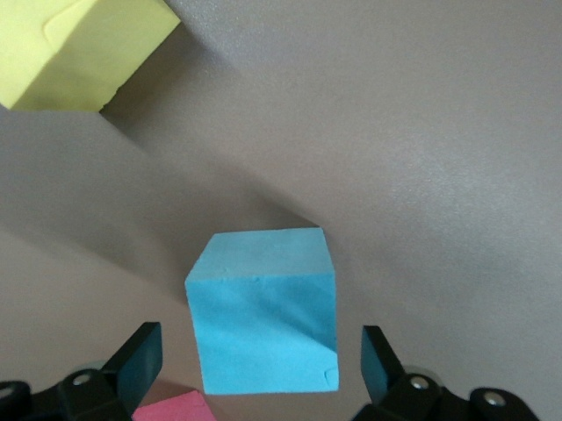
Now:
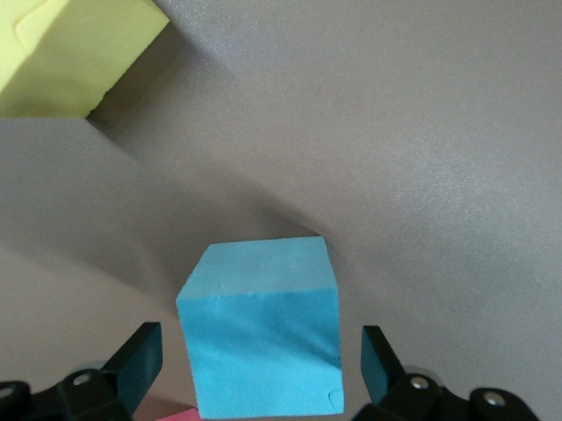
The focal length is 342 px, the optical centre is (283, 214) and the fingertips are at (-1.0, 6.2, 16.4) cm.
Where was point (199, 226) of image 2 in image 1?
[204, 216]
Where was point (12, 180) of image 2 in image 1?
[27, 169]
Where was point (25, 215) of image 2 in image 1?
[38, 203]
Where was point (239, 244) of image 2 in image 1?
[242, 233]
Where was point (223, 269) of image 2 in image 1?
[228, 255]
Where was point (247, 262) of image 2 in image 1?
[250, 250]
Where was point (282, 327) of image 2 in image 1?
[283, 308]
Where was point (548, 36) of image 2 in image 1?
[536, 42]
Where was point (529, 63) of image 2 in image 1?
[518, 67]
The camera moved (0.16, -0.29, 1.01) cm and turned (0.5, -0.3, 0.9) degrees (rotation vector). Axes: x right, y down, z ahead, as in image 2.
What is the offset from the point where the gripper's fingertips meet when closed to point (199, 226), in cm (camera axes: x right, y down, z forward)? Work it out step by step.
Match in image 1: (204, 216)
Lens distortion: small
Corrected for the turn = (204, 216) rotated by (-0.5, 0.3, -0.9) degrees = (206, 220)
Shift in x = 206 - 199 = 7 px, too small to triangulate
Estimated depth ≈ 18.2 cm
Right of the camera = (x - centre x) · depth / focal length = (199 - 283) · 18.2 / 342 = -4.5 cm
Down from the camera = (y - centre y) · depth / focal length = (226 - 214) · 18.2 / 342 = 0.6 cm
From the fingertips = (right, down, depth) - fingertips = (-4.5, 0.6, 18.2) - (-1.0, 6.2, 16.4) = (-3.5, -5.6, 1.8) cm
Would closing now pinch that exact spot? no
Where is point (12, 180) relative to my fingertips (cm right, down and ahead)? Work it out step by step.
Match in image 1: (27, 169)
Lens distortion: small
Corrected for the turn = (27, 169) rotated by (-0.5, 0.3, -0.9) degrees = (29, 176)
Shift in x = 29 - 12 = 17 px
Pixels from centre = 29 - 283 = -254 px
Depth = (focal length · move right - pixels from centre · move ahead) / shift = (342 · 0.16 - (-254) · 1.01) / 17 = (54.72 - (-256.54)) / 17 = 311.26 / 17 = 18.3 cm
Right of the camera ≈ -14.7 cm
Down from the camera ≈ -1.9 cm
From the fingertips = (right, down, depth) - fingertips = (-14.7, -1.9, 18.3) - (-1.0, 6.2, 16.4) = (-13.7, -8.1, 1.9) cm
Would closing now pinch that exact spot? no
